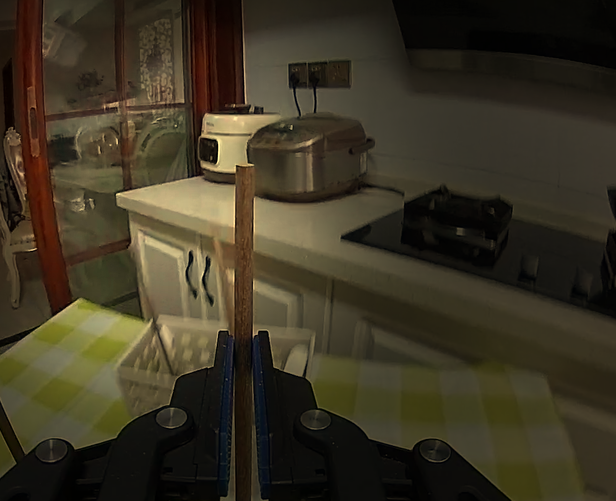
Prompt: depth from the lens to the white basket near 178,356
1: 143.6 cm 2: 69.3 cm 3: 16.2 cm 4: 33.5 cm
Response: 4

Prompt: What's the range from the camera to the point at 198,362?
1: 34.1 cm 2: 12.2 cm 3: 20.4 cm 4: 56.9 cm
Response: 1

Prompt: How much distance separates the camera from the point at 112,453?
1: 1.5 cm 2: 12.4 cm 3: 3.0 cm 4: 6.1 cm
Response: 4

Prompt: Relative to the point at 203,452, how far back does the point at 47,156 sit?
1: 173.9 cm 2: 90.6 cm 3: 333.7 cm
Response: 2

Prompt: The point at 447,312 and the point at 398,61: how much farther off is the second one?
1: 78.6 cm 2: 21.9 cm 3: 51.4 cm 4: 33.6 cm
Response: 3

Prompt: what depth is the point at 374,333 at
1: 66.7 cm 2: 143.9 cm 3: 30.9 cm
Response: 1

